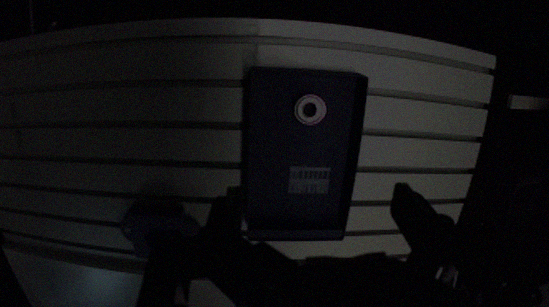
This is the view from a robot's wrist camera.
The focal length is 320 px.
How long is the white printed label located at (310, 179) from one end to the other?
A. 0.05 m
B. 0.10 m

A

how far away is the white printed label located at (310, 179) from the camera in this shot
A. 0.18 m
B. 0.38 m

B

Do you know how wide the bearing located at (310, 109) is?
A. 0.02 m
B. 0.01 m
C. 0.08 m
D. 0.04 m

D

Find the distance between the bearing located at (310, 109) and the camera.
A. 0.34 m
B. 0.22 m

A

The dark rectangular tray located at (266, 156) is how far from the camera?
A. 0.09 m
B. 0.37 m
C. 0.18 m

B

